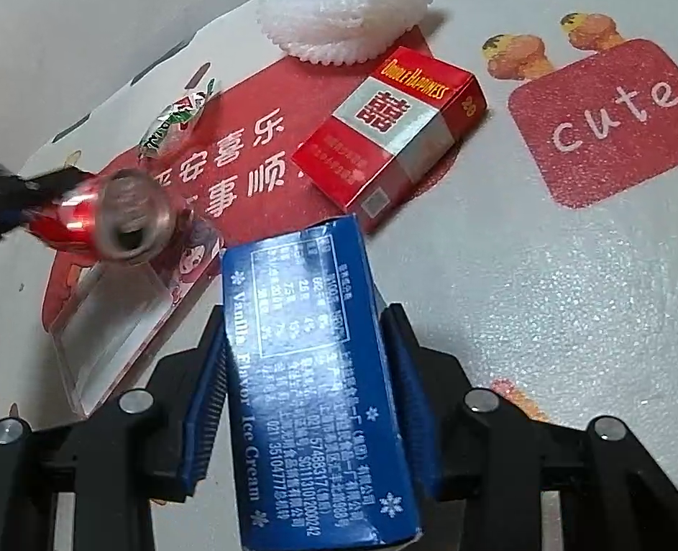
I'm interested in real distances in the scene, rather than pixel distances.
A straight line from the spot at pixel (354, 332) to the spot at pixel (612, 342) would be 100 mm long.
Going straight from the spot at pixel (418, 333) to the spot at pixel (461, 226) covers 49 mm.
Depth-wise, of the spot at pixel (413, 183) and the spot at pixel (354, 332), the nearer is the spot at pixel (354, 332).
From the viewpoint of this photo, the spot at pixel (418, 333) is 174 mm away.
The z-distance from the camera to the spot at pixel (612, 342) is 134 mm.
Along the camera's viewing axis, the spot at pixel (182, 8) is 929 mm out.
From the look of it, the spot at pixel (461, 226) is 183 mm from the camera.
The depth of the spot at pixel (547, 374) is 142 mm.
